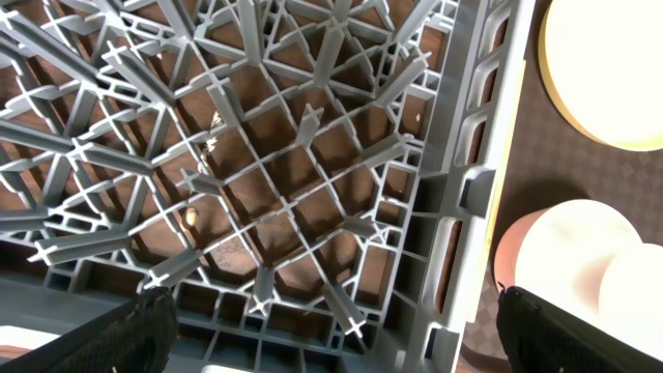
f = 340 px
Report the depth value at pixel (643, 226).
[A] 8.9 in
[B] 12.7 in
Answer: B
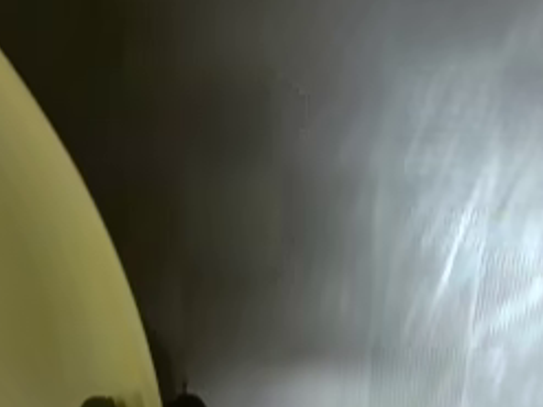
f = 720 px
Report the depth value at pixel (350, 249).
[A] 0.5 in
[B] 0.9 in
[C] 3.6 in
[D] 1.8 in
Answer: C
